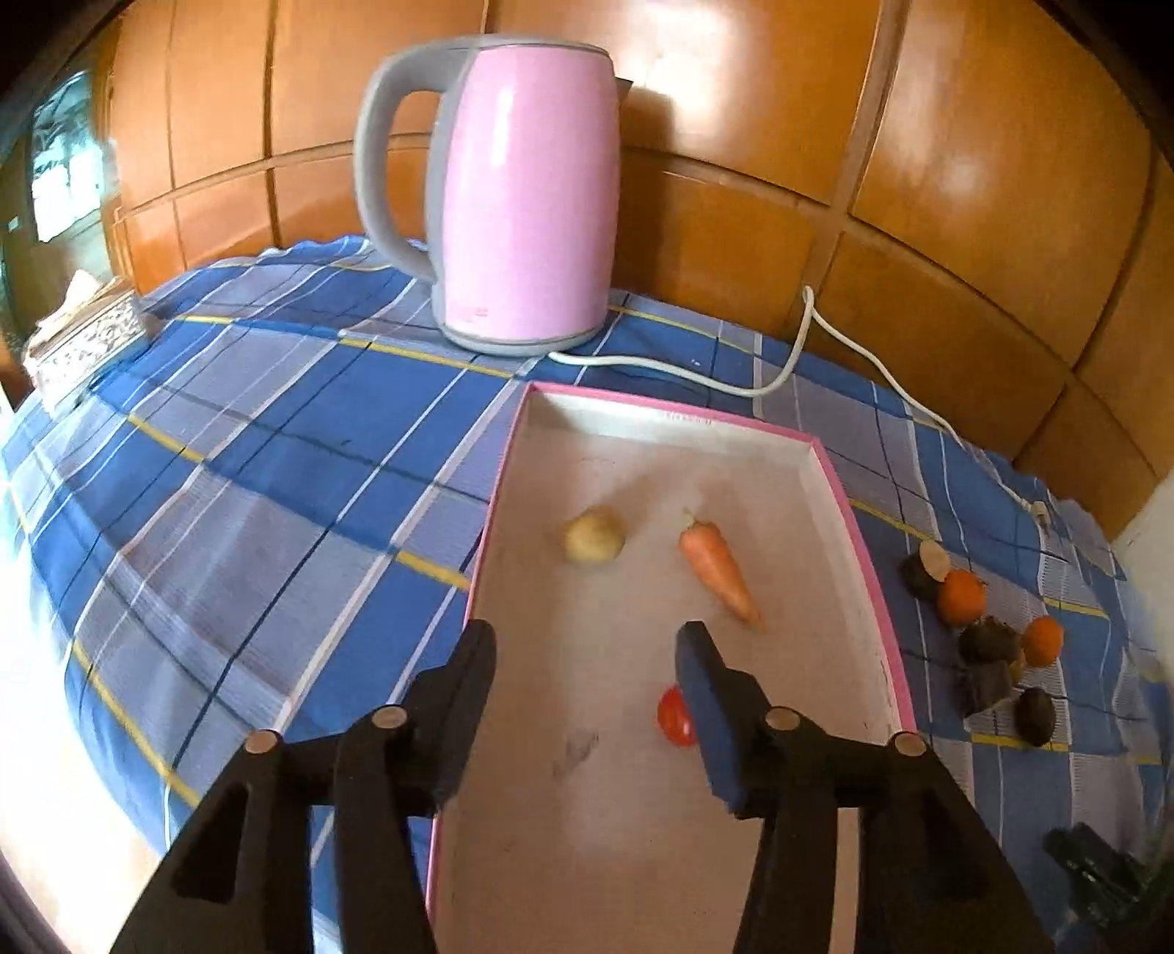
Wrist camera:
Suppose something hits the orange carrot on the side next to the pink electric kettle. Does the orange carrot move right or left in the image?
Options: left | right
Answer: right
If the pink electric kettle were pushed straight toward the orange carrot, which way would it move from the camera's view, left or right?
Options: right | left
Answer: right
